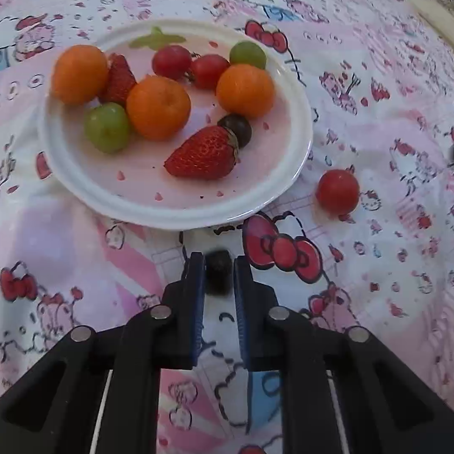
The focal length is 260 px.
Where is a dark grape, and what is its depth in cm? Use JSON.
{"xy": [218, 271], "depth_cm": 13.8}
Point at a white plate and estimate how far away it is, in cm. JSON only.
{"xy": [283, 174], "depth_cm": 16.2}
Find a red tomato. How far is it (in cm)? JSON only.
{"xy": [337, 192], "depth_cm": 16.1}
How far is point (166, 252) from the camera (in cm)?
14.7
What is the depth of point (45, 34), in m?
0.176
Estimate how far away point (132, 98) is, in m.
0.153
